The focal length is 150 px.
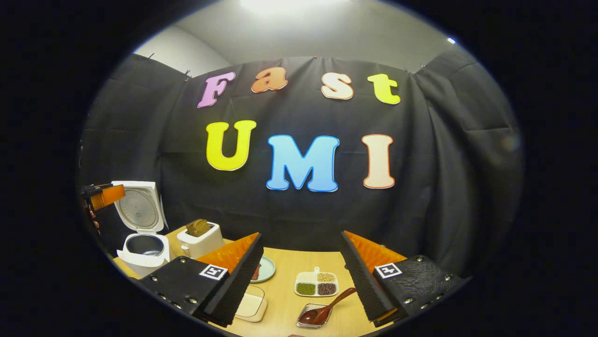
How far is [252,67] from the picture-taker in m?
0.866

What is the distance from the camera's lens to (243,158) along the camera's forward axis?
83.1 cm

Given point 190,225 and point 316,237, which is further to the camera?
point 316,237

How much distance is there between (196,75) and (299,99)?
1234mm

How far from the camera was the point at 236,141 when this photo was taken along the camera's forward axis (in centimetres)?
84.6

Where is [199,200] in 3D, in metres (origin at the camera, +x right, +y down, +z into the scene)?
(-0.682, 0.218, 0.852)

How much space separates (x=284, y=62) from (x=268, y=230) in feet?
4.381

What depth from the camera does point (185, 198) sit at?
2.835 ft

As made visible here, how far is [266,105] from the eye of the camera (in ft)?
2.760

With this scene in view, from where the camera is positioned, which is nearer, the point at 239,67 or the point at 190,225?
the point at 190,225

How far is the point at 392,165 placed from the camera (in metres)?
0.757

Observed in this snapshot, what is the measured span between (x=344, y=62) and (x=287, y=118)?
2.375ft

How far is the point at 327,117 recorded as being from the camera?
80.7cm

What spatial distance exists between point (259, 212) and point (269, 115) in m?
0.650

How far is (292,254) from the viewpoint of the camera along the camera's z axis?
695 mm

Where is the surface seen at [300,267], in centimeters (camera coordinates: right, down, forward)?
(0.5, 50.6, 58.0)
